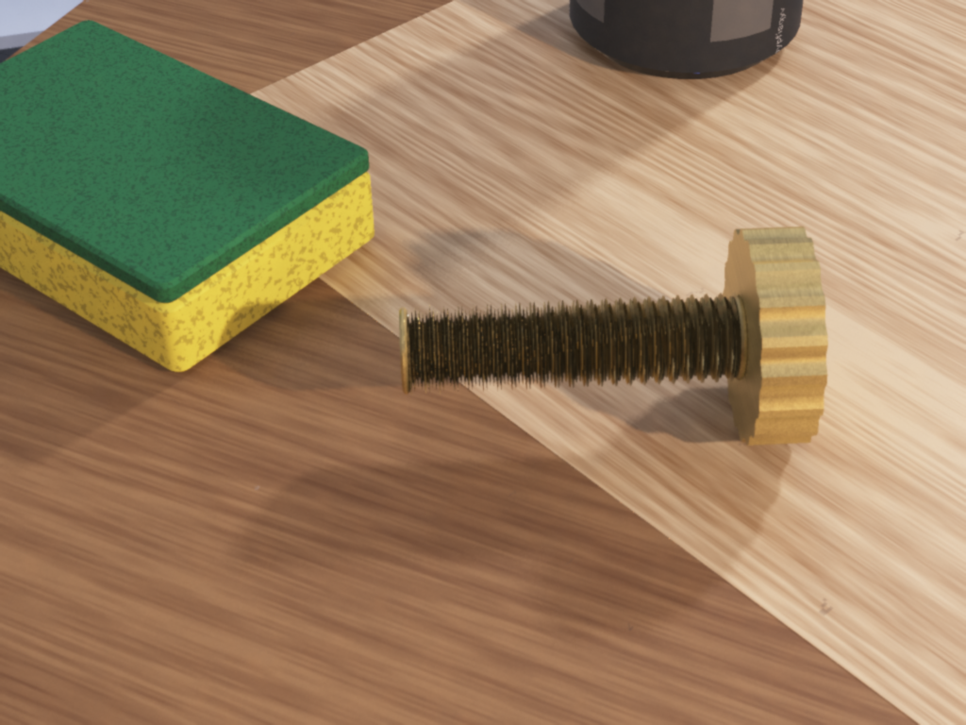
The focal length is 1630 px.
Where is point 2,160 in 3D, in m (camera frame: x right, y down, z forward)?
(-0.121, -0.051, 0.410)

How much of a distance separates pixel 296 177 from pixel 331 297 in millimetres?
32

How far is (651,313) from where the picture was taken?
0.355 metres

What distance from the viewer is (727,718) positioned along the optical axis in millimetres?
313

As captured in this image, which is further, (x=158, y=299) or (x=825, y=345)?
(x=158, y=299)

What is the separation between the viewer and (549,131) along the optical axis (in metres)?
0.465

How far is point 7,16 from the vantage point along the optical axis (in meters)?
1.629

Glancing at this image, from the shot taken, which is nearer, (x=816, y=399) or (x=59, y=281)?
(x=816, y=399)

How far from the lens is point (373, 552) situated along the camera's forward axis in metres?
0.347

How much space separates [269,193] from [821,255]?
0.465 ft

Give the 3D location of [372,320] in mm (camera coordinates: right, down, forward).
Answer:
(-27, -10, 404)

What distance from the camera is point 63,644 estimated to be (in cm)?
33.0

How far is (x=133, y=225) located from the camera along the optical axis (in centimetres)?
38.8

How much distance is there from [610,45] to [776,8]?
4.9 centimetres

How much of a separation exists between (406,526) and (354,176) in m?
0.101

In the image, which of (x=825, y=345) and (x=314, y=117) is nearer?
(x=825, y=345)

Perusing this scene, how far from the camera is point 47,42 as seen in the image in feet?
1.485
